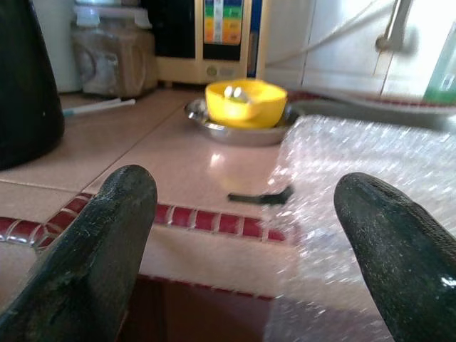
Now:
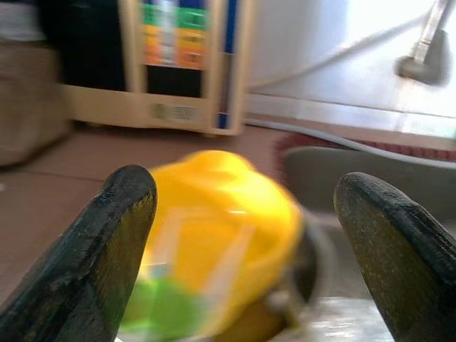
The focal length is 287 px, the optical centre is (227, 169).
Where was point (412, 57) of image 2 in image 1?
[386, 36]
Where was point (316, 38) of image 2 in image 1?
[315, 26]
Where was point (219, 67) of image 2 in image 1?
[249, 42]
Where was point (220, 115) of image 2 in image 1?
[249, 73]
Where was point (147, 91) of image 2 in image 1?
[204, 59]
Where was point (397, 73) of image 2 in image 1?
[377, 49]
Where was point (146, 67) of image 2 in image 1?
[205, 44]
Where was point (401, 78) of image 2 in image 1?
[380, 52]
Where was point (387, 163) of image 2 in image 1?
[368, 110]
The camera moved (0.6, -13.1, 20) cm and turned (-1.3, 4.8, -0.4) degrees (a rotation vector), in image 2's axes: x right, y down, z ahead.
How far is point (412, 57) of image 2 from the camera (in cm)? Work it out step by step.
Match in image 1: (386, 36)
Lens distortion: small
With the camera's turn undone = (386, 36) rotated by (1.3, -4.8, 0.4) degrees = (358, 35)
Parallax in x = 358 - 412 = -54 px
Pixels from centre = 358 - 227 = 131 px
Depth = (focal length * move right - pixels from centre * move ahead) / parallax = (287 * 0.6 - 131 * 20) / (-54) = (172.2 - 2620) / (-54) = -2447.8 / (-54) = 45.3 cm
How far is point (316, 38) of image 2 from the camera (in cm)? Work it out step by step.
Match in image 1: (315, 26)
Lens distortion: small
With the camera's turn undone = (315, 26) rotated by (1.3, -4.8, 0.4) degrees = (291, 22)
Parallax in x = 291 - 316 = -25 px
Pixels from centre = 291 - 227 = 64 px
Depth = (focal length * move right - pixels from centre * move ahead) / parallax = (287 * 0.6 - 64 * 20) / (-25) = (172.2 - 1280) / (-25) = -1107.8 / (-25) = 44.3 cm
